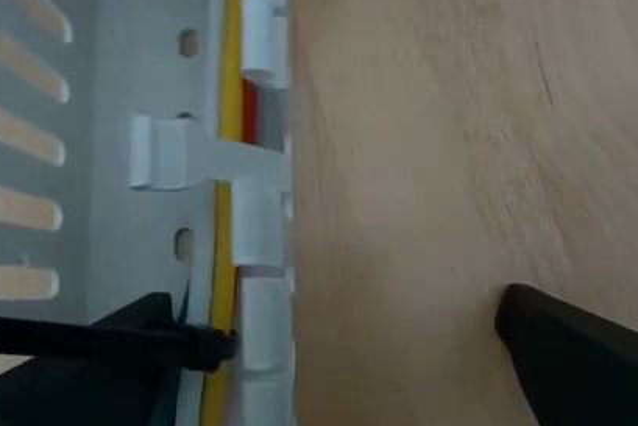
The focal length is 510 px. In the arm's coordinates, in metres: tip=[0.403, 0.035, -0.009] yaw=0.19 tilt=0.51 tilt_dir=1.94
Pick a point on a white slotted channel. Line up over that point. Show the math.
White slotted channel: pixel (103, 99)
Where the gripper would land: (339, 315)
Error right in the image ≈ -0.050 m
Error up in the image ≈ 0.047 m
Image right, in the arm's axes = (cos(yaw), sin(yaw)) = (cos(0.19), sin(0.19)) = (0.982, 0.189)
Image up, in the arm's axes = (-sin(yaw), cos(yaw)) = (-0.189, 0.982)
Move = error right × image right + error up × image up = -0.050 × (0.982, 0.189) + 0.047 × (-0.189, 0.982) = (-0.058, 0.037) m
Target = tip + move = (0.403, 0.035) + (-0.058, 0.037) = (0.345, 0.072) m
Length of the move = √((-0.058)² + 0.037²) = 0.069 m
Lined up before moving (within 0.02 m)? 0.069 ≥ 0.02, so no
